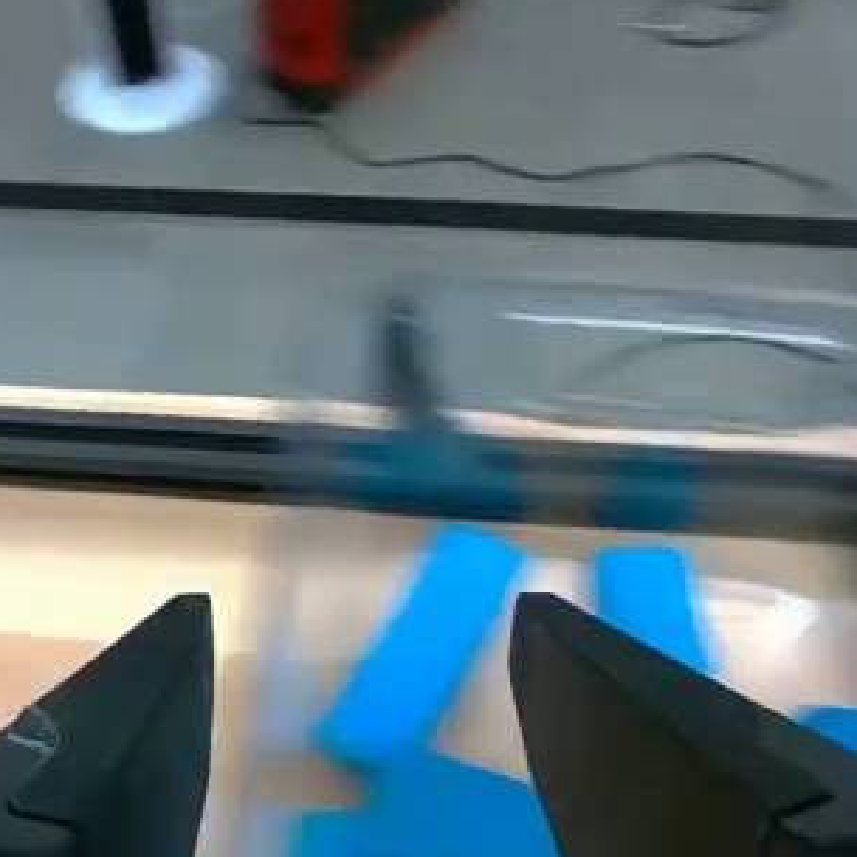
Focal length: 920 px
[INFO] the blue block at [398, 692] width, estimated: 25 mm
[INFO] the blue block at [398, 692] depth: 243 mm
